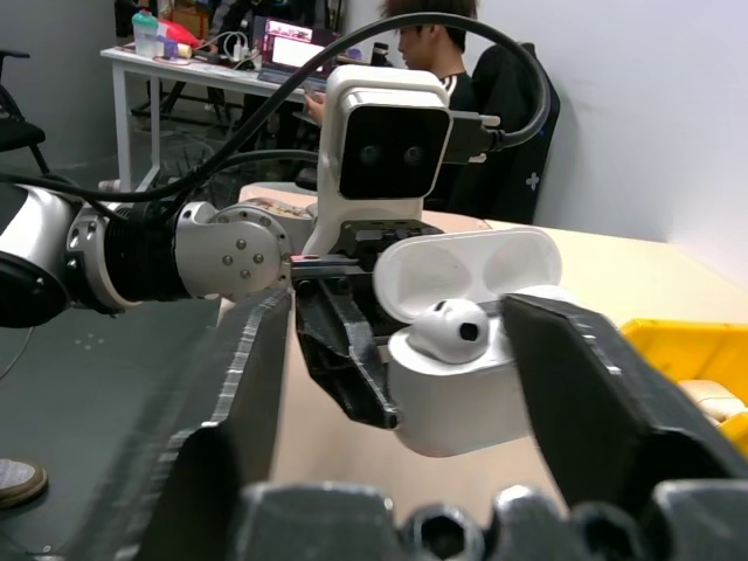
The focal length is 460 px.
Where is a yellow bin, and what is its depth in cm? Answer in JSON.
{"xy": [686, 351], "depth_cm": 41.7}
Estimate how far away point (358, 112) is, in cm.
16.3
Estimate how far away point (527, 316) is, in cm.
9.8
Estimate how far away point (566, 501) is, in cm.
8.0
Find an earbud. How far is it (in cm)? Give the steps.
Location: (450, 332)
Edges: (417, 318), (487, 341)
Apparent size = sqrt((487 - 417)^2 + (341 - 318)^2) = 74 px
True size ≈ 1.6 cm
Distance from the camera = focal length * true size / apparent size = 460 * 1.6 / 74 = 9.9 cm
